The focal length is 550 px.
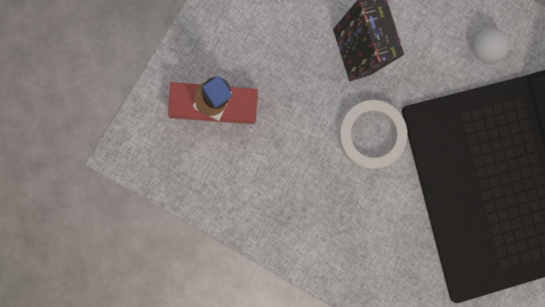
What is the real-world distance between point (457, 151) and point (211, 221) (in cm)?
41.4

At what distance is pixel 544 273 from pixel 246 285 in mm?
1014

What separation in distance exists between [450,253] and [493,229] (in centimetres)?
8.4

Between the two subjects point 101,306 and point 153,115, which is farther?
point 101,306

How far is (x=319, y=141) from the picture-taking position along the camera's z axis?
895mm

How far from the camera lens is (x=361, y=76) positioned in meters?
0.878

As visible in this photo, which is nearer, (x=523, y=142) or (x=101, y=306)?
(x=523, y=142)

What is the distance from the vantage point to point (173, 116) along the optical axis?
0.834m

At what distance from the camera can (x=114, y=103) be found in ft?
5.664

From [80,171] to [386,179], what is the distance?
111.8cm

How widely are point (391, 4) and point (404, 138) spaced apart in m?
0.224

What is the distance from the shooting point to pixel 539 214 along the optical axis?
3.014ft

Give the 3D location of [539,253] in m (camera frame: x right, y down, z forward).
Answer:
(0.441, 0.166, 0.917)

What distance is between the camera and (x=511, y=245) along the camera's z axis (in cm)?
91.2

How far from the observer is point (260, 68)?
889 millimetres

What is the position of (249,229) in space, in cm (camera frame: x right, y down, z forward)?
(-3.6, 12.0, 87.8)

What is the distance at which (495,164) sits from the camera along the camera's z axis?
0.914m

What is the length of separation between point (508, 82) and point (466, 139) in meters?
0.121

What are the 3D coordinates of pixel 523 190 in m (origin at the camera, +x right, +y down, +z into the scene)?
(0.414, 0.061, 0.918)

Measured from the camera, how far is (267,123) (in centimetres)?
88.7

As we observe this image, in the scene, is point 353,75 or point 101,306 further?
point 101,306
